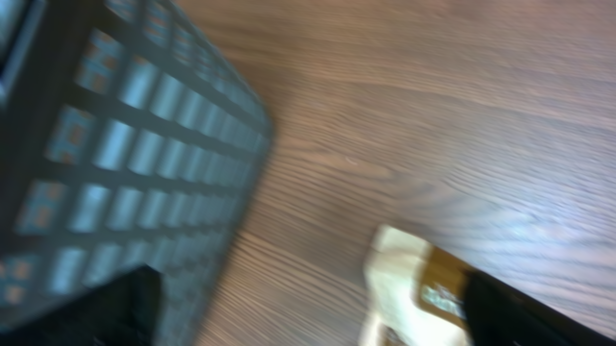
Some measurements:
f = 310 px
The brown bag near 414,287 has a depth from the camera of 0.258 meters.
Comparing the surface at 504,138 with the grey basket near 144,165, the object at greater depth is the surface at 504,138.
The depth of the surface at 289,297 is 0.340 meters.
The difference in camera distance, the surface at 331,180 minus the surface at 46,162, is 0.208 meters.
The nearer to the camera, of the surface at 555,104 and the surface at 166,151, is the surface at 166,151.
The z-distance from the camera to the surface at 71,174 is 0.147 meters.
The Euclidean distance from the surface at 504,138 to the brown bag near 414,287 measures 0.164 meters.
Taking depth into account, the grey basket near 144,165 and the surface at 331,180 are 0.198 meters apart.
